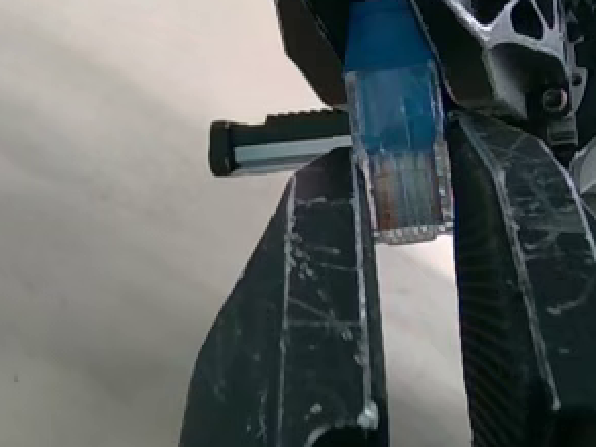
| camera depth of the spot at pixel 62,437 (mm) | 204 |
| the spot at pixel 501,219 vs the spot at pixel 3,117 farther | spot at pixel 3,117 |
| depth of the spot at pixel 541,1 (mm) | 117 |
| the spot at pixel 272,158 depth value (mm) | 160 |
| range the spot at pixel 272,158 to the spot at pixel 62,437 (mm) | 93 |
| closer: the spot at pixel 431,80 or the spot at pixel 231,154 | spot at pixel 431,80 |
